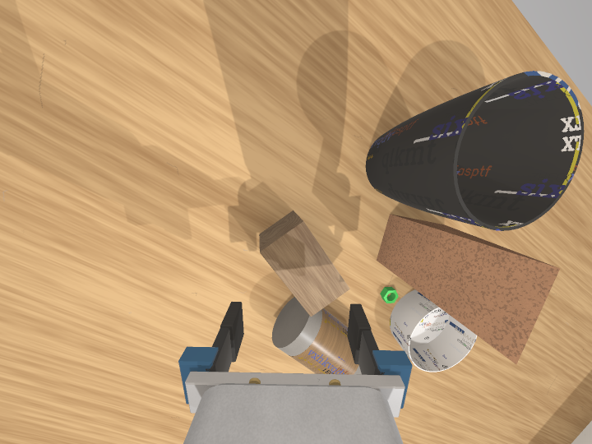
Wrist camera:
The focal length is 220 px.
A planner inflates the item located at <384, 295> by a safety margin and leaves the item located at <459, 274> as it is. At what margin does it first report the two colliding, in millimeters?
29
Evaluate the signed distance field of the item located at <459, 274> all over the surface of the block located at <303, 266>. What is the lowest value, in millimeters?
52
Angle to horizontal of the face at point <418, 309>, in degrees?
87
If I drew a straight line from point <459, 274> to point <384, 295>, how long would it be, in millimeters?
111
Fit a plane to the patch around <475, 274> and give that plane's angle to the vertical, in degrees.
0
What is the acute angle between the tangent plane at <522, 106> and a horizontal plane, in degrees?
89
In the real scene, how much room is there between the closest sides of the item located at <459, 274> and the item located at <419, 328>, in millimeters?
25
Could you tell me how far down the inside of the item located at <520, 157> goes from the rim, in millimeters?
111
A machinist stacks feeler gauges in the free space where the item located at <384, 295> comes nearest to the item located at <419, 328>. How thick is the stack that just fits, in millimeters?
11
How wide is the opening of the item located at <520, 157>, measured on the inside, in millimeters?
78
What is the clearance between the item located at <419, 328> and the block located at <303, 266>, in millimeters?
98
